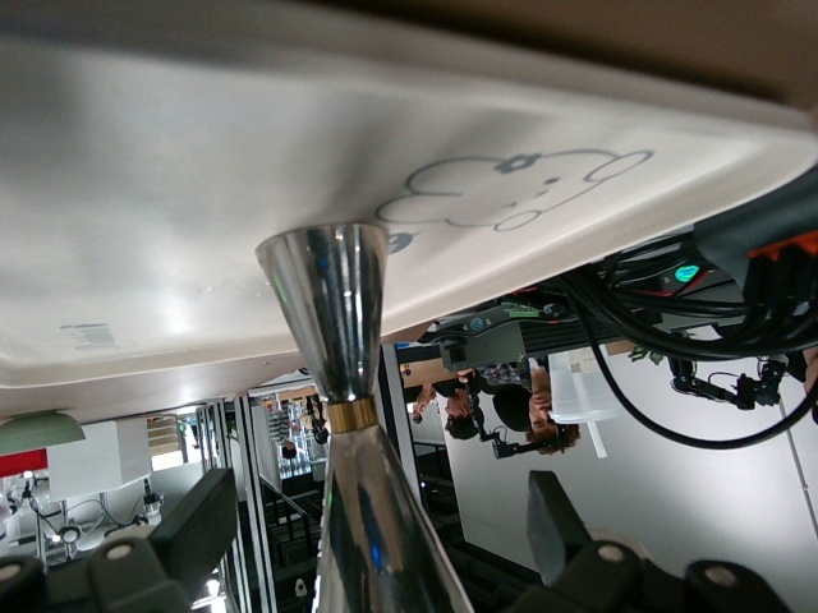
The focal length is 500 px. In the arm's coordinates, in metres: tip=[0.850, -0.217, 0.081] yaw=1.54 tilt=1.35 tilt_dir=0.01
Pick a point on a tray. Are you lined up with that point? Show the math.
Tray: at (154, 230)
Where the gripper would land if it went straight down: (337, 262)
Error right in the image ≈ -0.035 m
Error up in the image ≈ 0.059 m
Image right, in the arm's axes = (cos(yaw), sin(yaw)) = (cos(1.54), sin(1.54)) = (0.031, 1.000)
Image up, in the arm's axes = (-sin(yaw), cos(yaw)) = (-1.000, 0.031)
Move = error right · image right + error up · image up = -0.035 · (0.031, 1.000) + 0.059 · (-1.000, 0.031) = (-0.060, -0.033) m
Goal = tip + move = (0.850, -0.217) + (-0.060, -0.033) = (0.790, -0.250) m
Length of the move = √((-0.060)² + (-0.033)²) = 0.068 m
Lined up (within 0.02 m)? 0.068 ≥ 0.02, so no
